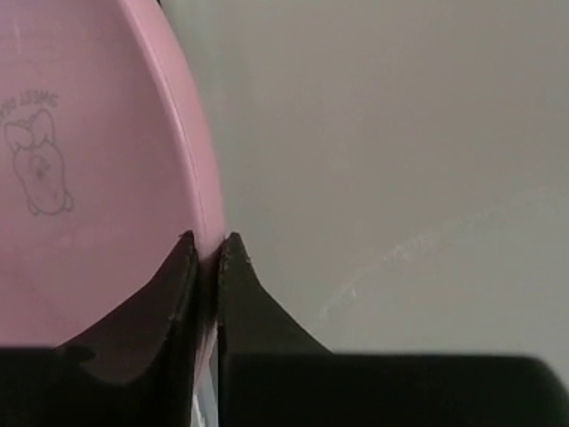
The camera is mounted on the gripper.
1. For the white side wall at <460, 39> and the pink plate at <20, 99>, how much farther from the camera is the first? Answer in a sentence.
From the viewpoint, the white side wall at <460, 39> is farther than the pink plate at <20, 99> by approximately 7.4 centimetres.
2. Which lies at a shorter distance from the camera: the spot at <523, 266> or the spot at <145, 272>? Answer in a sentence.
Weighing the spot at <523, 266> against the spot at <145, 272> for camera distance, the nearer is the spot at <145, 272>.
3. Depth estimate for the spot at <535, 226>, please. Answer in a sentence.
Relative to the camera, the spot at <535, 226> sits at a depth of 24.2 centimetres.
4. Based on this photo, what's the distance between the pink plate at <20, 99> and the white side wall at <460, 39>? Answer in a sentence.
The straight-line distance between the pink plate at <20, 99> and the white side wall at <460, 39> is 17.0 centimetres.
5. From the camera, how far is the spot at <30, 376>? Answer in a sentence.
In this image, the depth of the spot at <30, 376> is roughly 3.2 centimetres.
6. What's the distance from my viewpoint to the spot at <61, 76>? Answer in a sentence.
Seen from the camera, the spot at <61, 76> lies at a depth of 15.5 centimetres.
